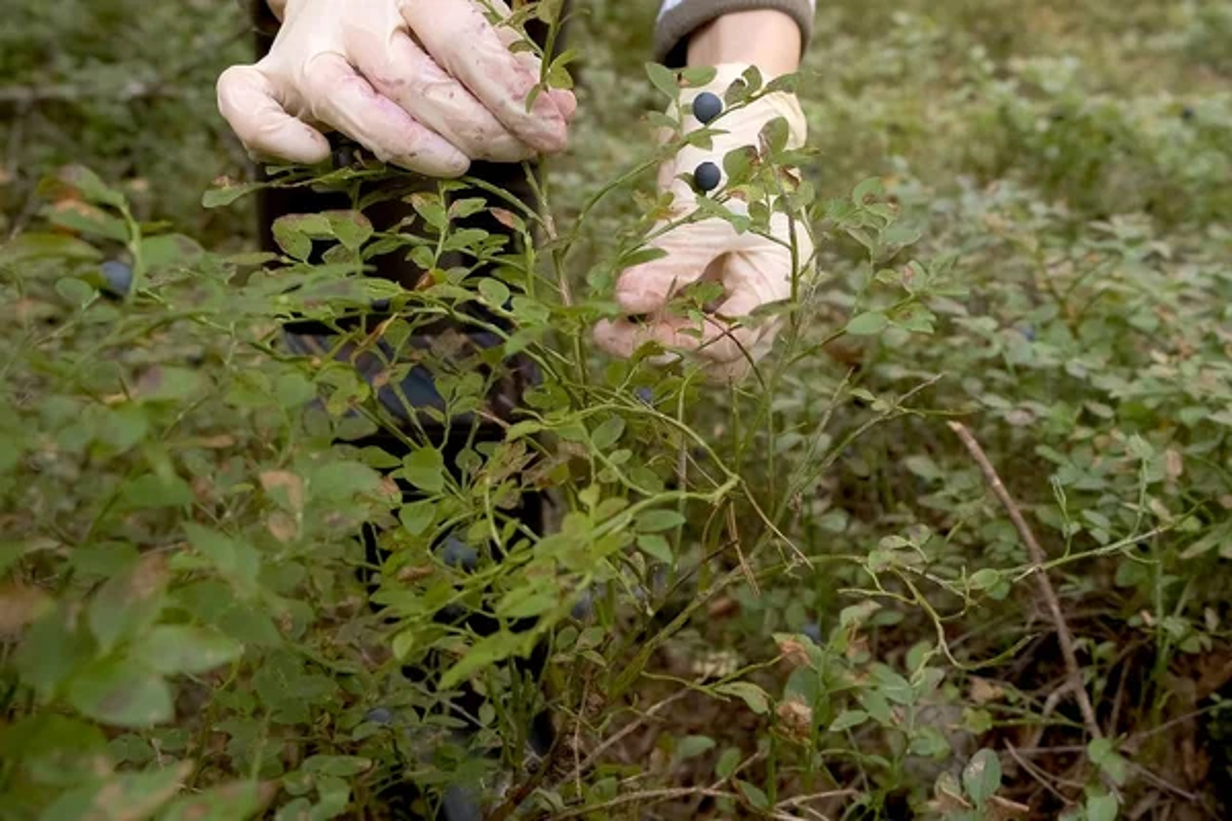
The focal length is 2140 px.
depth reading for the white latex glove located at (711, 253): 4 feet
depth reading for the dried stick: 4 feet
